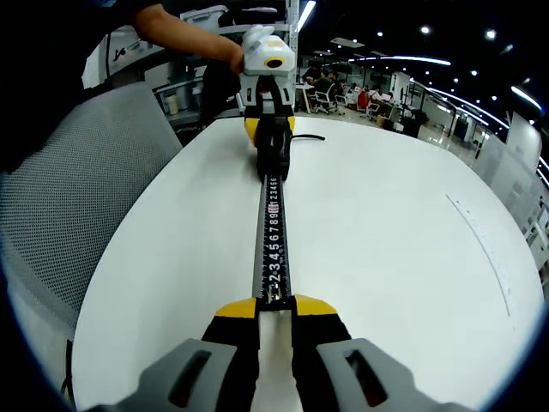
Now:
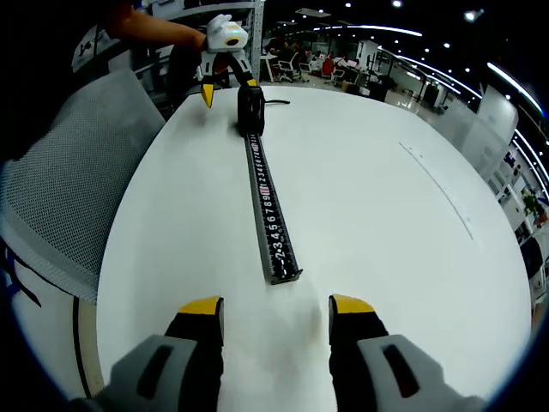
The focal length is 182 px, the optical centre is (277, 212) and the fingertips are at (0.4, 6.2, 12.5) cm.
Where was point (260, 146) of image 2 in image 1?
[280, 191]
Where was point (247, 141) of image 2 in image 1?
[264, 185]
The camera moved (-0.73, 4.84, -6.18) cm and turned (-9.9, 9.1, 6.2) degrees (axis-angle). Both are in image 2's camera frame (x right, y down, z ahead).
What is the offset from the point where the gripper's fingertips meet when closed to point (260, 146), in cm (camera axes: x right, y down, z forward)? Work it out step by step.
In image 1: (280, 191)
Lens distortion: too large to triangulate
Depth by eye ≈ 26.9 cm
Right of the camera ≈ -2.7 cm
Down from the camera ≈ -10.2 cm
From the fingertips = (right, down, depth) - fingertips = (-2.7, -10.2, 26.9) - (0.4, 6.2, 12.5) = (-3.1, -16.4, 14.4) cm
Would the fingertips close on that exact spot? no
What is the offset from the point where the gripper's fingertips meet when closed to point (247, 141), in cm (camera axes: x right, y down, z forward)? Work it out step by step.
In image 1: (264, 185)
Lens distortion: too large to triangulate
Depth by eye ≈ 28.0 cm
Right of the camera ≈ -5.0 cm
Down from the camera ≈ -11.7 cm
From the fingertips = (right, down, depth) - fingertips = (-5.0, -11.7, 28.0) - (0.4, 6.2, 12.5) = (-5.4, -17.9, 15.5) cm
Would the fingertips close on that exact spot? no
